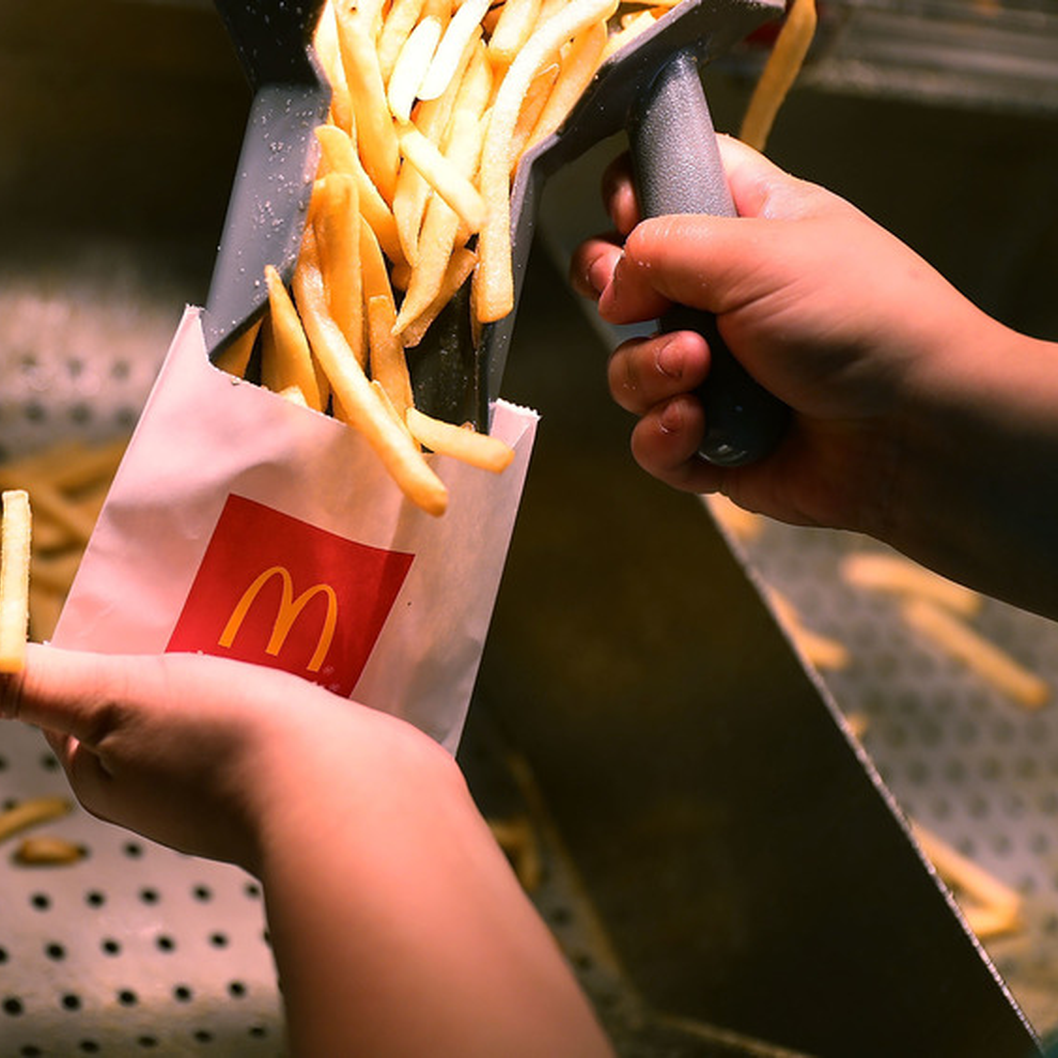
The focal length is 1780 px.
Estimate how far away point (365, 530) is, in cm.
47.8
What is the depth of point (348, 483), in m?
0.473
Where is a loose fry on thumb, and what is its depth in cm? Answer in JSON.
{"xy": [14, 585], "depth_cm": 44.1}
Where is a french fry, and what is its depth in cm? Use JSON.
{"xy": [365, 399], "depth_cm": 45.9}
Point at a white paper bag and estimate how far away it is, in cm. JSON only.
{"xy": [295, 545], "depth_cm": 47.8}
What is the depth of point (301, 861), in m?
0.439
